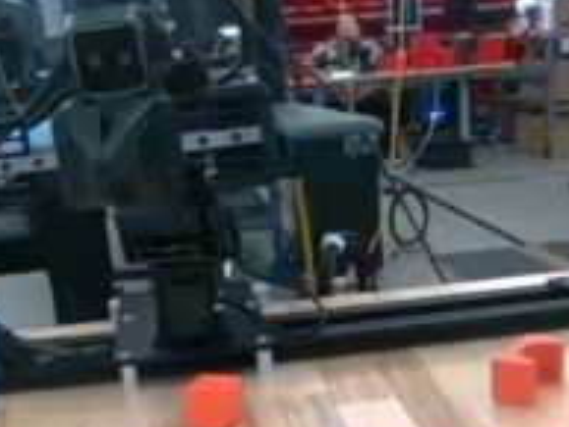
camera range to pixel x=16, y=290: 124 cm
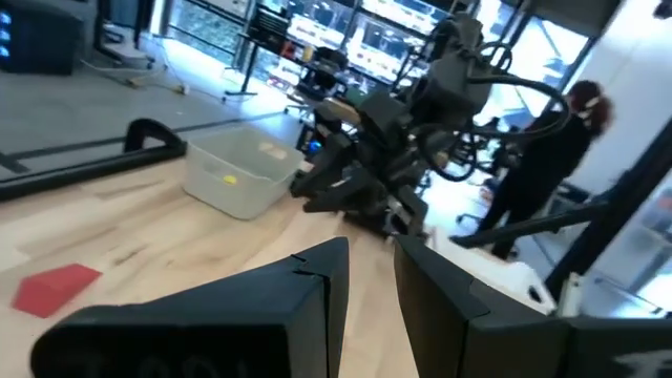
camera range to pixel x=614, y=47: 346 cm
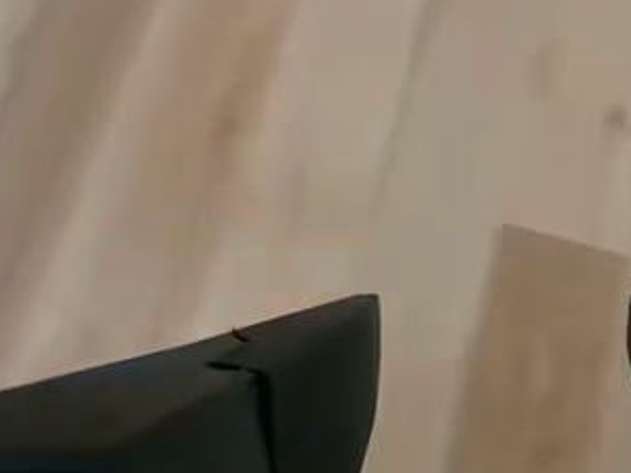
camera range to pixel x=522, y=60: 23 cm
